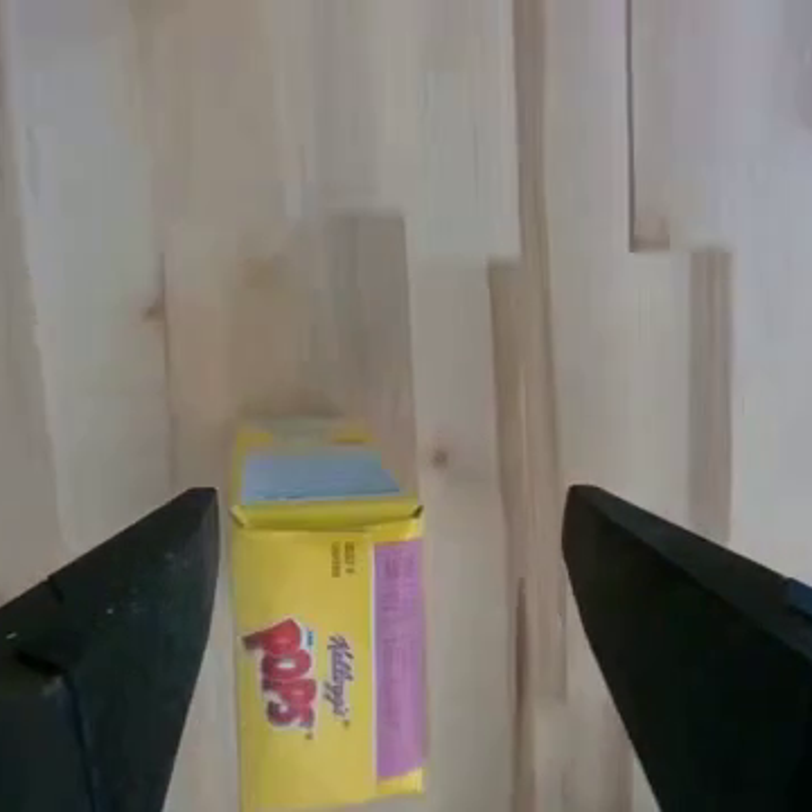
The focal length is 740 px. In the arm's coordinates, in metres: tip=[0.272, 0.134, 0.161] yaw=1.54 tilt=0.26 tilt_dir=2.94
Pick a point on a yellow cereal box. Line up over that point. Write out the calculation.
Yellow cereal box: pixel (323, 510)
Going straight down, the gripper lands at: (352, 402)
Offset right in the picture ~ -0.013 m
Offset up in the picture ~ -0.010 m
Picture right, in the arm's axes = (cos(yaw), sin(yaw)) = (cos(1.54), sin(1.54)) = (0.031, 1.000)
Picture up, in the arm's axes = (-sin(yaw), cos(yaw)) = (-1.000, 0.031)
Move = offset right * picture right + offset up * picture up = -0.013 * (0.031, 1.000) + (-0.010) * (-1.000, 0.031) = (0.010, -0.013) m
New position = tip + move = (0.272, 0.134) + (0.010, -0.013) = (0.282, 0.121) m
Distance to move = sqrt(0.010**2 + (-0.013)**2) = 0.016 m
Lined up before moving (within 0.02 m)? 0.016 < 0.02, so yes
